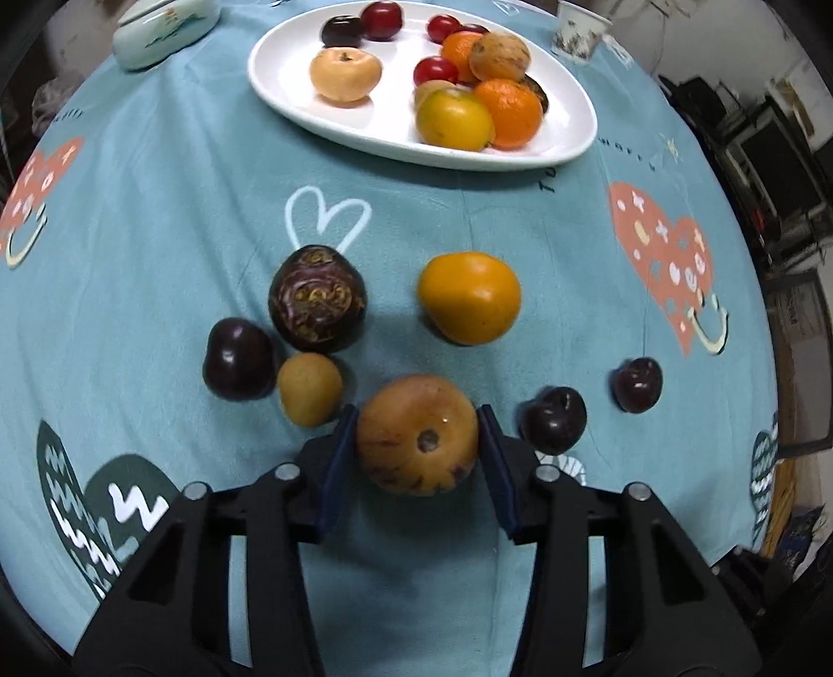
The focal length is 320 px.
which one's actually smaller, the small tan fruit located at x=309, y=388 or the wrinkled dark purple fruit located at x=316, y=299?
1) the small tan fruit
2) the wrinkled dark purple fruit

1

Direction in the image for moving the brown striped fruit located at x=416, y=437 to the wrinkled dark purple fruit located at x=316, y=299? Pick up or down.
1) down
2) up

2

If the gripper fingers can only open to 8.3cm, is the brown striped fruit located at x=416, y=437 narrow enough to fit between them?
1) Yes
2) No

1

Given the location of the small tan fruit located at x=309, y=388, what camera-frame translation (left/right, up/down, forward/back) would bring the brown striped fruit located at x=416, y=437 to it?
1) left: 3.7cm; up: 1.4cm; forward: 0.7cm
2) right: 3.7cm; up: 1.4cm; forward: 0.7cm

1

